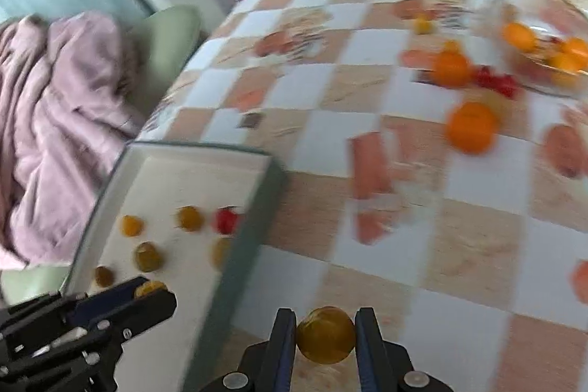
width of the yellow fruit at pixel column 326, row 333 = 0.9 inches
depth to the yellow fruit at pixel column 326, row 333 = 4.4 inches
